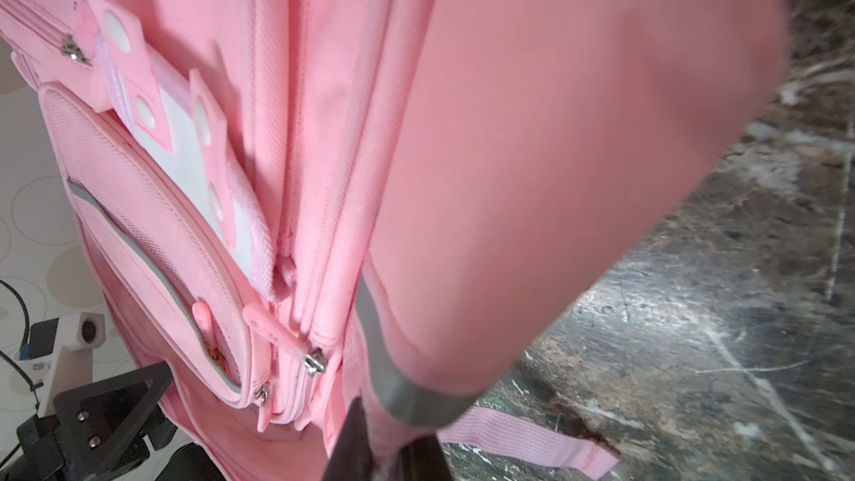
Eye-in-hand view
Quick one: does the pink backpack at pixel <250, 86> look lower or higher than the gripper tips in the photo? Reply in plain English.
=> In the photo, the pink backpack at pixel <250, 86> appears higher than the gripper tips.
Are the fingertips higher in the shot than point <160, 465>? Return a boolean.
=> True.
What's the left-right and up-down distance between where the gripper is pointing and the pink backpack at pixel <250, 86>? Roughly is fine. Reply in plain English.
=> For the TCP to aim directly at the pink backpack at pixel <250, 86>, the required in-plane correction is 34 mm left and 75 mm up.
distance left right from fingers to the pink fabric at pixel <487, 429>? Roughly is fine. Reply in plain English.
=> The side-to-side move that centers the gripper on the pink fabric at pixel <487, 429> is 70 mm right.
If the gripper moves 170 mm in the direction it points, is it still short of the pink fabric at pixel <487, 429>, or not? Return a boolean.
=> false
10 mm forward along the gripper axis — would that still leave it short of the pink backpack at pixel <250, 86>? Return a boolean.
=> true
